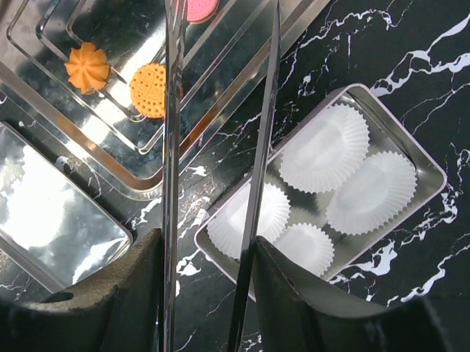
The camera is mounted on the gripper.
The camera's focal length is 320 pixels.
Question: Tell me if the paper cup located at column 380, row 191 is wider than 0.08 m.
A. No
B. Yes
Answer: A

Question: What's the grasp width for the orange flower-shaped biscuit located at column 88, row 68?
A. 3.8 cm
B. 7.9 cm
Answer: A

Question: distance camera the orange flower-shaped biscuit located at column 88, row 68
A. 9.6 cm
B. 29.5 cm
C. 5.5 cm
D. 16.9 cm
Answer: B

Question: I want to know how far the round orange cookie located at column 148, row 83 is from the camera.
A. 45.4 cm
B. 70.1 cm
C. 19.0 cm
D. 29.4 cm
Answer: D

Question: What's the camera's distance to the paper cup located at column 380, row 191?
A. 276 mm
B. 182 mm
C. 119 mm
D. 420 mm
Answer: A

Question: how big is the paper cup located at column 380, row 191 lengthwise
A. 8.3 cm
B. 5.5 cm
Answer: A

